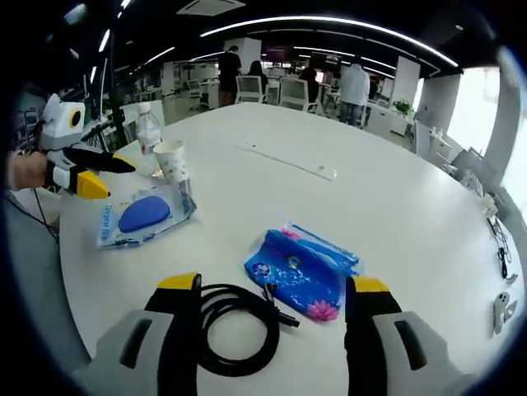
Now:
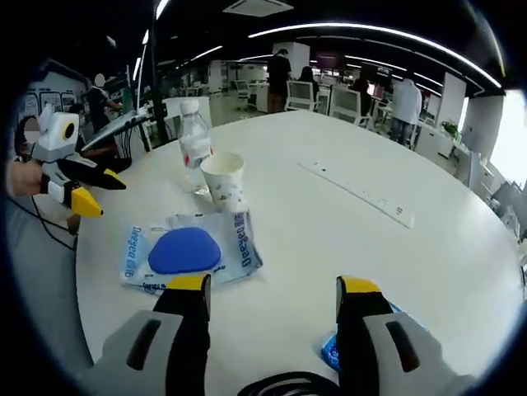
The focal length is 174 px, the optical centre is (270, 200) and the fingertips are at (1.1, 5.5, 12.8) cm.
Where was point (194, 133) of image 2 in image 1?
[147, 127]
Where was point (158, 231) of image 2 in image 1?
[125, 204]
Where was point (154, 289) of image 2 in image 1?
[123, 243]
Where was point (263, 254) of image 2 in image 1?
[197, 201]
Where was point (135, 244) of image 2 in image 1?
[108, 217]
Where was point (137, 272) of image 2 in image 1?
[110, 236]
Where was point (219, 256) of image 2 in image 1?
[169, 211]
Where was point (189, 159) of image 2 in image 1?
[145, 147]
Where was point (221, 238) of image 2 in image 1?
[170, 200]
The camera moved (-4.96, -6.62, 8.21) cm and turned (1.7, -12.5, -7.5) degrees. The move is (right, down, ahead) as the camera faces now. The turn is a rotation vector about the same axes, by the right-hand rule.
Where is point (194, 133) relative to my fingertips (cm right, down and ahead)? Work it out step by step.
Match in image 1: (147, 127)
Lens distortion: too large to triangulate
Estimated depth ≈ 24.8 cm
Right of the camera ≈ -12.3 cm
Down from the camera ≈ -10.9 cm
From the fingertips = (right, down, depth) - fingertips = (-12.3, -10.9, 24.8) - (1.1, 5.5, 12.8) = (-13.4, -16.4, 12.0) cm
Between the fingers? no
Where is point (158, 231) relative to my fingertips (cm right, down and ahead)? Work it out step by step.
Match in image 1: (125, 204)
Lens distortion: too large to triangulate
Estimated depth ≈ 23.8 cm
Right of the camera ≈ -18.3 cm
Down from the camera ≈ 5.0 cm
From the fingertips = (right, down, depth) - fingertips = (-18.3, 5.0, 23.8) - (1.1, 5.5, 12.8) = (-19.4, -0.5, 11.0) cm
Between the fingers? no
